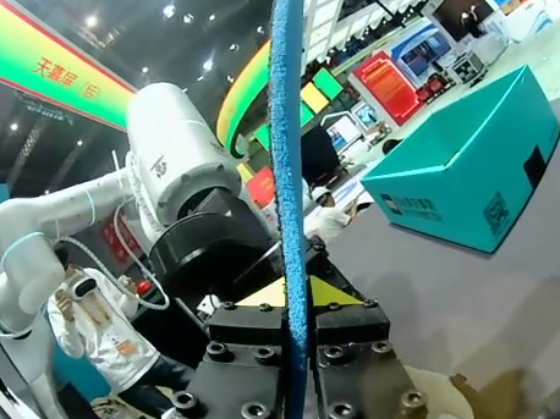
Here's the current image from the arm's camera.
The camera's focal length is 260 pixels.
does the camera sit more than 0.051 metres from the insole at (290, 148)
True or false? true
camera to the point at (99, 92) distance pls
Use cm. It's roughly 443.3 centimetres from the lens.
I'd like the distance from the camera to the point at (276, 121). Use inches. Estimated at 2.9 inches.
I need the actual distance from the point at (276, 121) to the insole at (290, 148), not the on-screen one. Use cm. Roughly 0.9 centimetres in a straight line.
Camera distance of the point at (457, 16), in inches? 147.2 inches, roughly.
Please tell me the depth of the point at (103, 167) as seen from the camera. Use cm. Depth: 645.1 centimetres.
